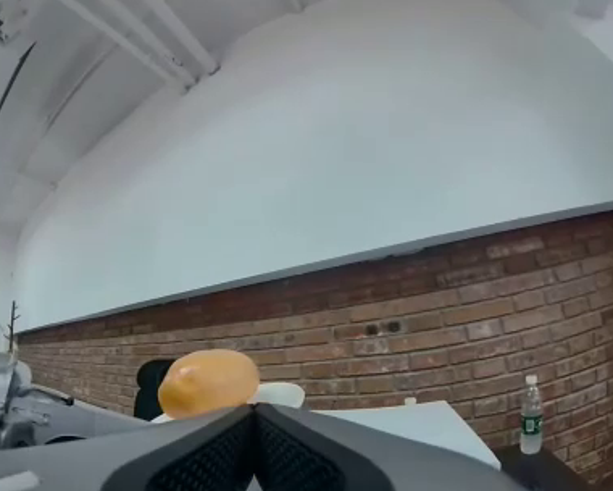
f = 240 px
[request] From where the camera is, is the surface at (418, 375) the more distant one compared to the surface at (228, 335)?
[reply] no
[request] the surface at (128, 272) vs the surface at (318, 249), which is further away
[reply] The surface at (128, 272), I'd say.
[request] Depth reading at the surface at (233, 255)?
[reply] Around 864mm.
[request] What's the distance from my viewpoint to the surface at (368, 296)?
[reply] Somewhere near 813mm.
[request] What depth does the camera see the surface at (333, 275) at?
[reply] Somewhere near 871mm.
